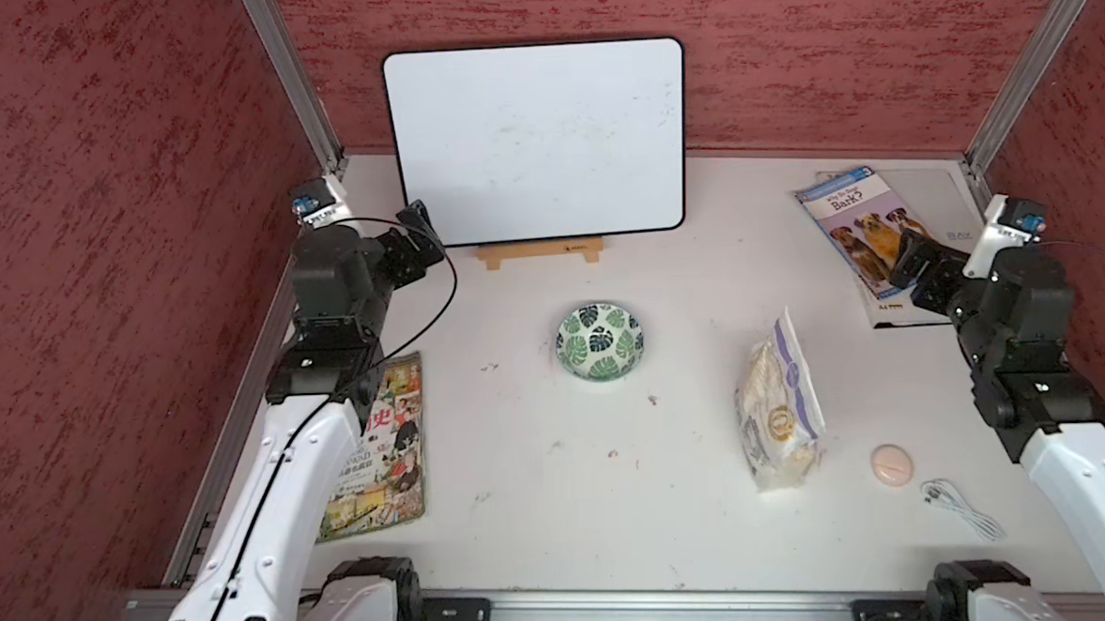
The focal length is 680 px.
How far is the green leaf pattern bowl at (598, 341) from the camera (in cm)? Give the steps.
Actual span ≈ 11.3 cm
Edges: (598, 300), (598, 382)
Span in the image = 382 − 300 = 82 px
Distance = focal length × actual span / span in the image = 680 × 11.3 / 82 = 93.7 cm
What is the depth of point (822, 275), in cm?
107.9
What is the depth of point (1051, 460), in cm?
52.5
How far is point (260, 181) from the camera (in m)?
1.051
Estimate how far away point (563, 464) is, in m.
0.883
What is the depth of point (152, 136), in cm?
80.8
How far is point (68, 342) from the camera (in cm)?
68.1
